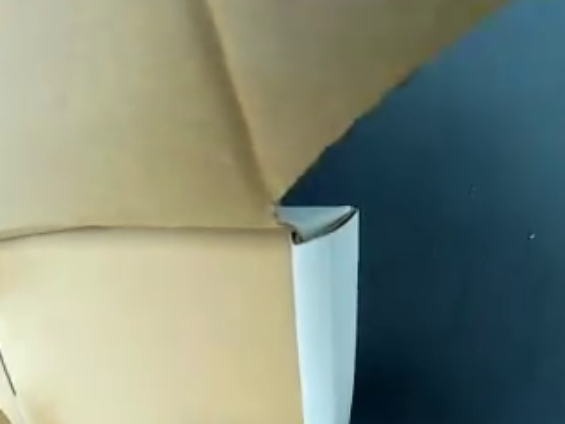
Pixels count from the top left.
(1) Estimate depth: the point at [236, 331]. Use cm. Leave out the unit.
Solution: 10.1
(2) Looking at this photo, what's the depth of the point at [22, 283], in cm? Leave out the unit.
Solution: 13.4
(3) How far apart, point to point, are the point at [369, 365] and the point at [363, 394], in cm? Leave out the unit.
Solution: 1.2
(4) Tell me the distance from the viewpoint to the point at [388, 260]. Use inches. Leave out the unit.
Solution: 5.7
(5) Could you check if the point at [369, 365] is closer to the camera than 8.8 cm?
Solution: Nope.
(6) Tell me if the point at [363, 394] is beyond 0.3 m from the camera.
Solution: Nope.
